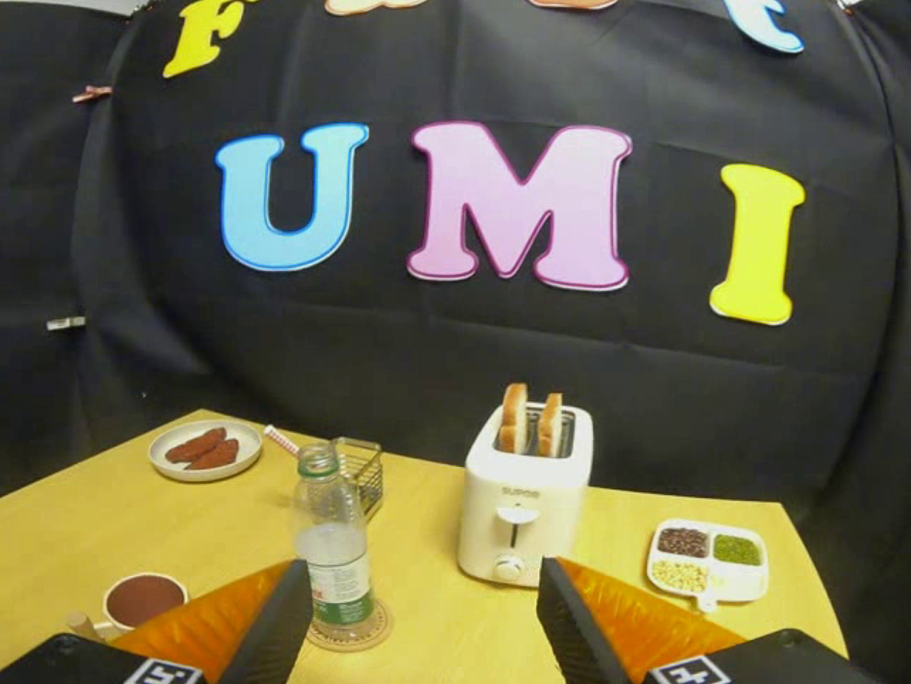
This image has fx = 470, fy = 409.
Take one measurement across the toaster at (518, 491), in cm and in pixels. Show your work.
Actual span ≈ 11.4 cm
Edges: (465, 484), (582, 501)
Span in pixels = sqrt((582 - 465)^2 + (501 - 484)^2) = 118 px
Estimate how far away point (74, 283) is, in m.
0.991
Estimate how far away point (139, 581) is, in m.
0.302
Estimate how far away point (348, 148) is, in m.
0.738
